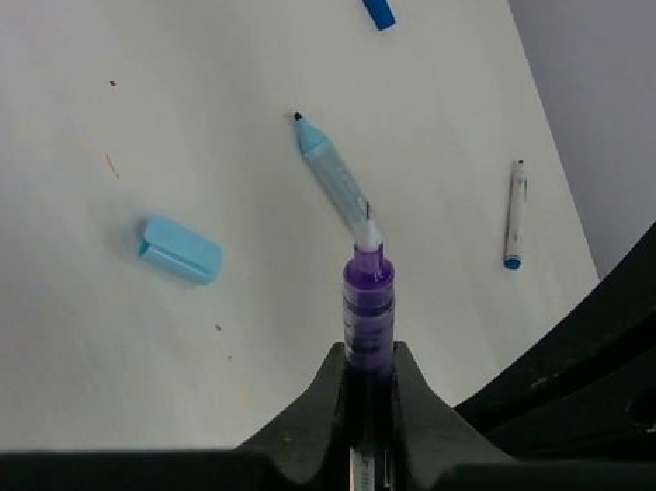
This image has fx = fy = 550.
<question>how far away is the pale blue marker seen at (329, 177) from the camera in this shot</question>
<answer>~37.4 cm.</answer>
<question>fingertips to the pale sky-blue cap seen at (179, 249) under 10 cm? (Y/N)</question>
<answer>N.</answer>
<question>how much to nudge the hand left or right for the pale blue marker seen at (329, 177)</question>
<answer>Left: 2.9 cm.</answer>
<question>The distance from the gripper fingertips to the purple pen seen at (367, 298) is what?</question>
<answer>~5.1 cm.</answer>
